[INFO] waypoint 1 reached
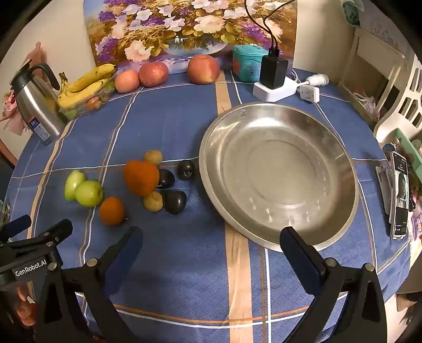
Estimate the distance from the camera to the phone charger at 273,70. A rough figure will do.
233 millimetres

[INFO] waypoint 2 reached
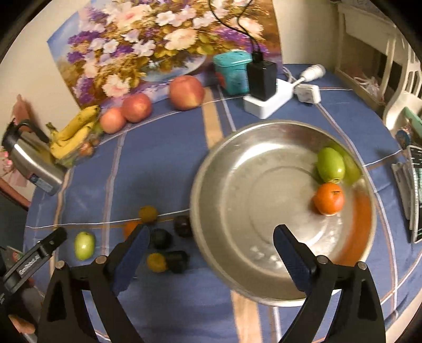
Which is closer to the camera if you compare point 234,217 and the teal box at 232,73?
Point 234,217

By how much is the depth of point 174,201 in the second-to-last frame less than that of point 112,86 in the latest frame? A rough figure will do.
137 millimetres

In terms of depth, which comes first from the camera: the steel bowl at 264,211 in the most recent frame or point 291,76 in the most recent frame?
The steel bowl at 264,211 in the most recent frame

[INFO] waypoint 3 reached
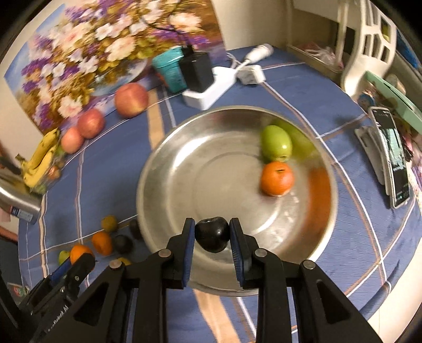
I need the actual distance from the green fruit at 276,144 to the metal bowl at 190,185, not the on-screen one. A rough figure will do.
122 millimetres

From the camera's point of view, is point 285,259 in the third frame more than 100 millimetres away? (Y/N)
Y

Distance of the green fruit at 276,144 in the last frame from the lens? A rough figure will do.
177 millimetres

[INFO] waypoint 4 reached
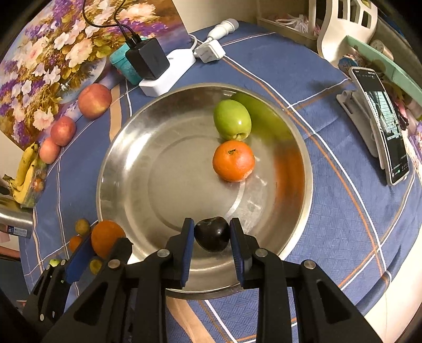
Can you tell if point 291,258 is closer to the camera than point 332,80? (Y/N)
Y

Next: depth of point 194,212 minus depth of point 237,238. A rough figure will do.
74 millimetres

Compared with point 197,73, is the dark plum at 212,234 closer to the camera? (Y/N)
Y

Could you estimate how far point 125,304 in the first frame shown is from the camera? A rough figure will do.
135 millimetres

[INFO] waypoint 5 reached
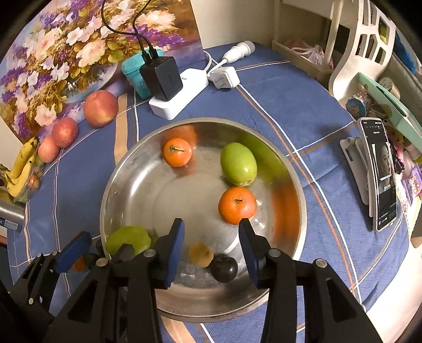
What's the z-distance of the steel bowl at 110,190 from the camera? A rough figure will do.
180 millimetres

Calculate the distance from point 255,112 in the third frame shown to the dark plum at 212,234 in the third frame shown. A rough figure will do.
177 millimetres

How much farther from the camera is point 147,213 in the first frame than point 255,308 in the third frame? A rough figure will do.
60 millimetres

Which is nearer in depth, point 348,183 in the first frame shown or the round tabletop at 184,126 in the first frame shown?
Point 348,183 in the first frame shown

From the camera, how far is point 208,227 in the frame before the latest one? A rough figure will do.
114 millimetres

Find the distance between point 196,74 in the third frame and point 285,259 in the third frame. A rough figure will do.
279 millimetres

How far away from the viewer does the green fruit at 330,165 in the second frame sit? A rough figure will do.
161 millimetres

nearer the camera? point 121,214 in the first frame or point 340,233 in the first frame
Point 340,233 in the first frame

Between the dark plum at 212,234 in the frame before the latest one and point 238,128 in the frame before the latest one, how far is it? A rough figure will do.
102 millimetres

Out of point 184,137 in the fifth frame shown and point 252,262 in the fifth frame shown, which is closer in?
Point 252,262 in the fifth frame shown

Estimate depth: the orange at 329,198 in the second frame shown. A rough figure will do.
145 millimetres

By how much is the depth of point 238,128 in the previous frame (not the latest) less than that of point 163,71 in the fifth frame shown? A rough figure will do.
29 millimetres

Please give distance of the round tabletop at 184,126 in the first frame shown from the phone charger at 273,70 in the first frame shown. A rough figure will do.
200 millimetres

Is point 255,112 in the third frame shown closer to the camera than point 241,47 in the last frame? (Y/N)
Y

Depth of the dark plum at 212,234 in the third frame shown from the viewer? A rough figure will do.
113 millimetres

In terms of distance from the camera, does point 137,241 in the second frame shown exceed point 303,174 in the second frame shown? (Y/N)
N

